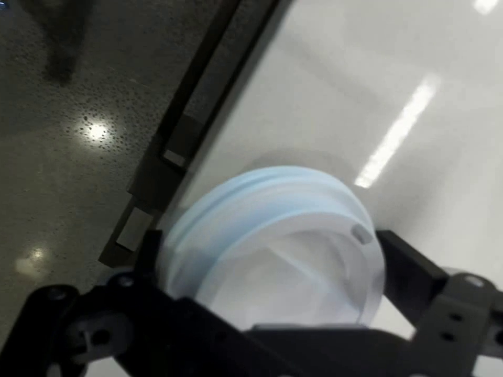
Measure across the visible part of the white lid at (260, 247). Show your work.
True size ≈ 7.8 cm
Endpoints: (160, 250), (380, 244)
Apparent size = sqrt((380 - 160)^2 + (250 - 244)^2) = 220 px
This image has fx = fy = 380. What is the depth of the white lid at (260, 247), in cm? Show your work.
Depth = focal length * true size / apparent size = 380 * 7.8 / 220 = 13.5 cm
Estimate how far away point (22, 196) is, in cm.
110.0
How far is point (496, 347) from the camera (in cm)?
11.5
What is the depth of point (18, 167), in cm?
108.1
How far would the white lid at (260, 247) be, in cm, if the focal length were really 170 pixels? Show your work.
Depth = focal length * true size / apparent size = 170 * 7.8 / 220 = 6.0 cm
